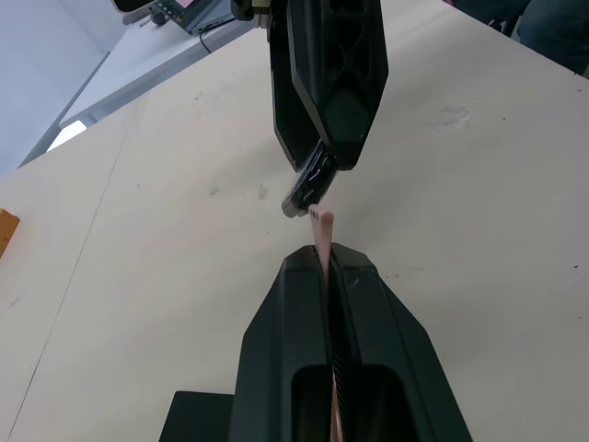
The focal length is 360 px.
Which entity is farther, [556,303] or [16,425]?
[16,425]

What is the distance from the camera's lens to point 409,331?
66mm

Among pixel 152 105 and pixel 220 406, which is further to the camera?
pixel 152 105

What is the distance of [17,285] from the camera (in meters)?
0.365

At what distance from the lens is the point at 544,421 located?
11.8cm

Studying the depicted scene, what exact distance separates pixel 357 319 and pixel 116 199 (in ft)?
1.269

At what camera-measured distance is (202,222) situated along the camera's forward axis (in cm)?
28.5

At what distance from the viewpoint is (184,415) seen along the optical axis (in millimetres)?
171

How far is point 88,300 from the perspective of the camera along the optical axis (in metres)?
0.289

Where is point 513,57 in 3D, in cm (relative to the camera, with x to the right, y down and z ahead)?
(15.3, -11.4, 24.7)

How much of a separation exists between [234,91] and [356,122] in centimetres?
36.9

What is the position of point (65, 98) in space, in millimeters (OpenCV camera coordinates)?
(-690, -376, 1087)

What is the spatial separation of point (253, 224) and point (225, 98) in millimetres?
243

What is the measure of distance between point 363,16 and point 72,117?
1017 mm

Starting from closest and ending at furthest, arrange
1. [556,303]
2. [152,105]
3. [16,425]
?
[556,303] → [16,425] → [152,105]

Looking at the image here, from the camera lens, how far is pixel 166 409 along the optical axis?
7.43 inches

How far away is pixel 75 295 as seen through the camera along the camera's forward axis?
0.994 ft

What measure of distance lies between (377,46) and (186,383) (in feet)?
0.603

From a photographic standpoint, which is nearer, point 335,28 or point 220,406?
point 335,28

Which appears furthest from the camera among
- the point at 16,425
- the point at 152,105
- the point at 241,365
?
the point at 152,105

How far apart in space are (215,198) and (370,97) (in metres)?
0.214

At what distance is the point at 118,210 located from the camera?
37.1cm

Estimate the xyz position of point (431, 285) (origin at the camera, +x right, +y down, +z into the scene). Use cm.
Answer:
(6.3, 2.9, 16.6)
